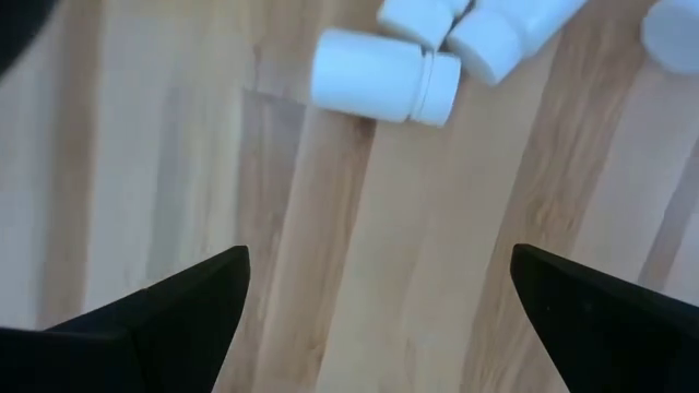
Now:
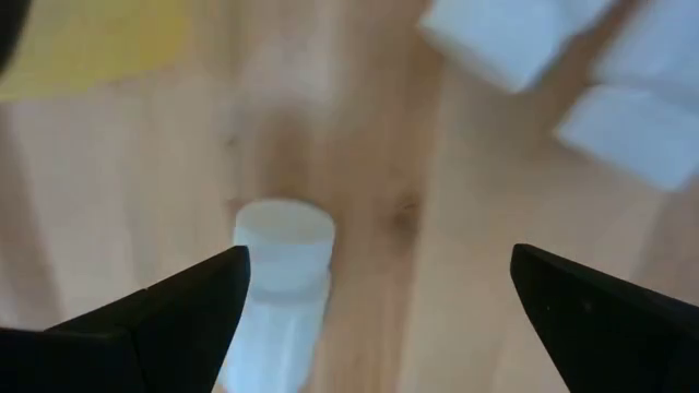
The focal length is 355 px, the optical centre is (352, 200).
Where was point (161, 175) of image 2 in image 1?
[199, 66]
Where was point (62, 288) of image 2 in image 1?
[94, 149]
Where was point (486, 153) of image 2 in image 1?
hidden
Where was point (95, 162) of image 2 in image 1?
[153, 49]
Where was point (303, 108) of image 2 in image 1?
[309, 33]
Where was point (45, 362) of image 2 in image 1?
on the gripper
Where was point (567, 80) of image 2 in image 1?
hidden
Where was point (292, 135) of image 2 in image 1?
[298, 50]
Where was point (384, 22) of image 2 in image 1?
out of view
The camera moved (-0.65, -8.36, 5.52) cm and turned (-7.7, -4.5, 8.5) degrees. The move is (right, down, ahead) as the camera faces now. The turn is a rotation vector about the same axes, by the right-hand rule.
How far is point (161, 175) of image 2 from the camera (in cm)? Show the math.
Match in image 1: (199, 66)
Lens distortion: small
Without the rotation = (199, 66) rotated by (7.7, 4.5, -8.5) degrees = (201, 37)
Shift in y = 37 - 175 = -138 px
Pixels from centre = 37 - 200 = -163 px
Depth = (focal length × move down - pixels from centre × move ahead) / shift = (355 × (-8.36) - (-163) × 5.52) / (-138) = (-2967.8 - (-899.76)) / (-138) = -2068.04 / (-138) = 15.0 cm
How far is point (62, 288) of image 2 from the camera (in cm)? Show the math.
Match in image 1: (94, 149)
Lens distortion: small
Without the rotation = (94, 149) rotated by (7.7, 4.5, -8.5) degrees = (122, 139)
Shift in y = 139 - 288 = -149 px
Pixels from centre = 139 - 200 = -61 px
Depth = (focal length × move down - pixels from centre × move ahead) / shift = (355 × (-8.36) - (-61) × 5.52) / (-149) = (-2967.8 - (-336.72)) / (-149) = -2631.08 / (-149) = 17.7 cm
